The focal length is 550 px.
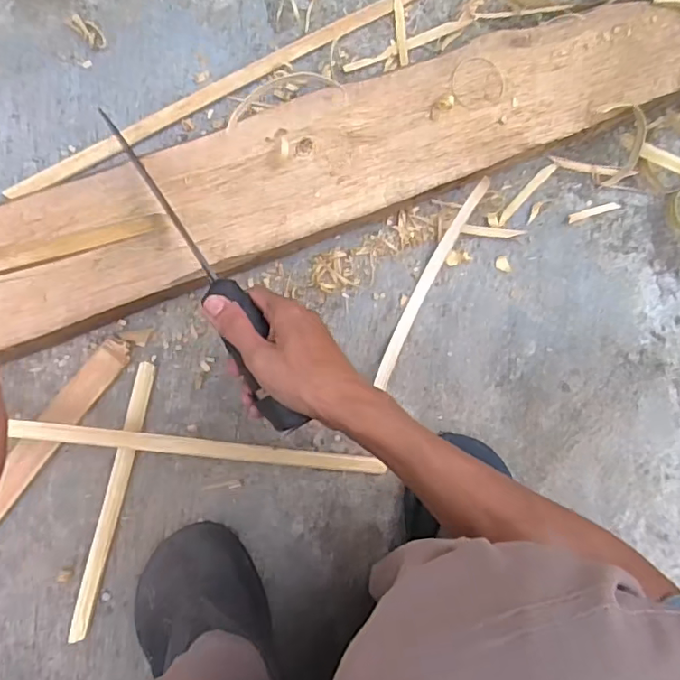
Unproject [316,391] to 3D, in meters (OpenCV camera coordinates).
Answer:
(-0.016, 0.035, 0.383)

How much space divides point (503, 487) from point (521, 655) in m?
0.231

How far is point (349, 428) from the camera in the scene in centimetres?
38.0

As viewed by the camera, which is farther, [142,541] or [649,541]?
[649,541]

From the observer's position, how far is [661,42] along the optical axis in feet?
1.743

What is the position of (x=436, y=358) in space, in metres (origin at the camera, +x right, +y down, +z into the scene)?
(0.098, 0.018, 0.553)

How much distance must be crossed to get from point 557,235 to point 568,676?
51.5 centimetres

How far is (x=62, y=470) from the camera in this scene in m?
0.509

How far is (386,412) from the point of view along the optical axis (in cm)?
37.6

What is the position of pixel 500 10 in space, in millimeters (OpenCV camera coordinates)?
(170, -349, 569)

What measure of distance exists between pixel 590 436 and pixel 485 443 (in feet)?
0.389

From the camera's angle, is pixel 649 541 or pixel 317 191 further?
pixel 649 541

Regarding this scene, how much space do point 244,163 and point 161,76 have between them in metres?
0.135

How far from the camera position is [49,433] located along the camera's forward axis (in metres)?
0.479

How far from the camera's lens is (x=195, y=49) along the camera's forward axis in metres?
0.534

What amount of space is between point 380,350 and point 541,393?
0.573 ft

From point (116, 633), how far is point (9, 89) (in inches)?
19.95

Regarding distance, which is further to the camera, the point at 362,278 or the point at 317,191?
the point at 362,278

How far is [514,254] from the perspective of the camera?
566mm

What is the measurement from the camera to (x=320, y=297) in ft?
1.771

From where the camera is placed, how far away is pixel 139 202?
47.8cm
